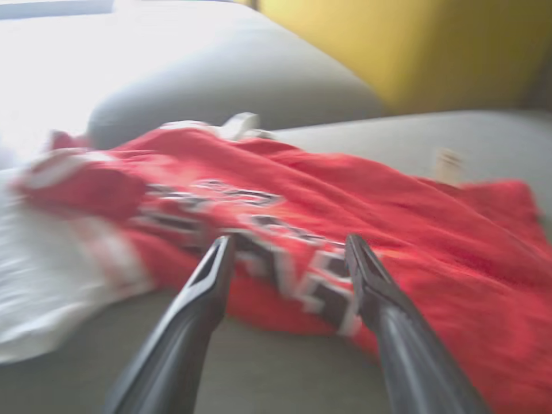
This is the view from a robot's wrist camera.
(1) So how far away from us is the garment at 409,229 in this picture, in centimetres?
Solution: The garment at 409,229 sits about 20.0 centimetres away.
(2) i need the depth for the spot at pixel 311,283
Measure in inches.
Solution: I'd say 6.0 inches.
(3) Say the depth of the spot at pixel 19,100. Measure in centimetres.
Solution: Roughly 125.1 centimetres.
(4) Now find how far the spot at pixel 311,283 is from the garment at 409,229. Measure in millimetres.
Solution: I'd say 93 millimetres.
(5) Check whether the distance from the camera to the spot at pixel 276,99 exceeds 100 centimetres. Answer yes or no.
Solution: no
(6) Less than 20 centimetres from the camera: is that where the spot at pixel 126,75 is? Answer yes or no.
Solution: no
